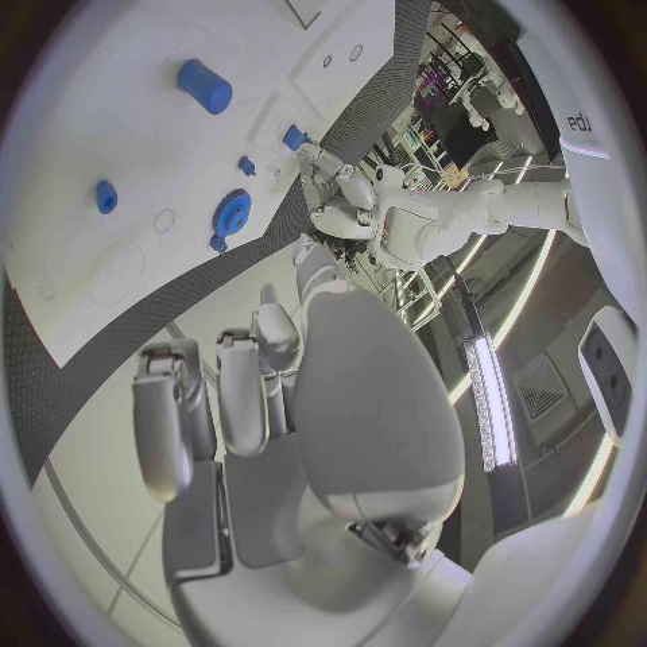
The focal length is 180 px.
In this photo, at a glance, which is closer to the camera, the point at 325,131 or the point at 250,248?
the point at 325,131

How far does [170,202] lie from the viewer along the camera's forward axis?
126 millimetres

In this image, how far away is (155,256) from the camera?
0.494ft

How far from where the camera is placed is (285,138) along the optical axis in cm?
18.4

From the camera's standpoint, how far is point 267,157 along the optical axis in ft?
0.657

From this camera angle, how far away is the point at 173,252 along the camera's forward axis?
0.576 ft

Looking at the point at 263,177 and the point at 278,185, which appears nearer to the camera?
the point at 263,177

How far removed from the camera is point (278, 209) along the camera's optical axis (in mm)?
368

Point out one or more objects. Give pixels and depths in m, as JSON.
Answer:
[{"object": "blue gear", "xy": [231, 214], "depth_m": 0.210}]

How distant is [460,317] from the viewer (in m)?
2.425

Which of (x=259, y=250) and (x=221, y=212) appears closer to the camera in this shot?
(x=221, y=212)

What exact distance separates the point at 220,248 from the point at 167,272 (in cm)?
8.1

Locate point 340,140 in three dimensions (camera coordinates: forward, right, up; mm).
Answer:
(327, 53, 328)

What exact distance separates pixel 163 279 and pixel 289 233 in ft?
1.498

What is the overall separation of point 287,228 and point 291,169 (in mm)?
263

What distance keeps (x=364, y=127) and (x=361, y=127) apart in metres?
0.019

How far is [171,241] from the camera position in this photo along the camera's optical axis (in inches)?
6.38

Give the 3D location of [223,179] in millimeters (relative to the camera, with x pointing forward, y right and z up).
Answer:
(169, -108, 133)
